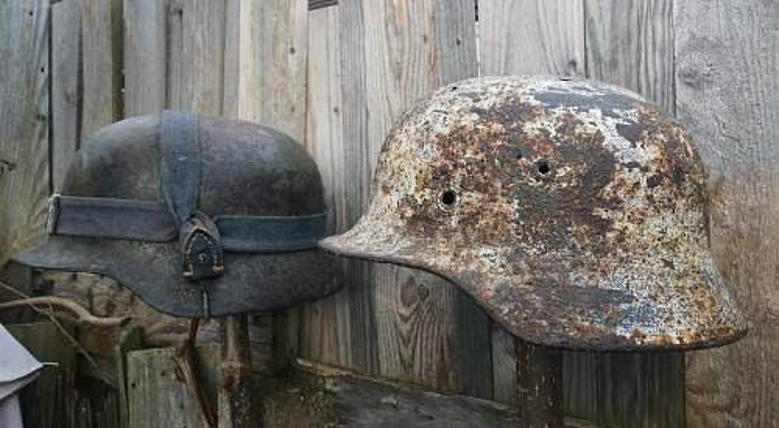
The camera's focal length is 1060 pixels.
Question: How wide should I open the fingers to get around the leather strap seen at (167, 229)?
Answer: 28 millimetres.

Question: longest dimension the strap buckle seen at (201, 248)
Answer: 56 millimetres.

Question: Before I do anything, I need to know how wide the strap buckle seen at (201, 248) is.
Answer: 33 millimetres.

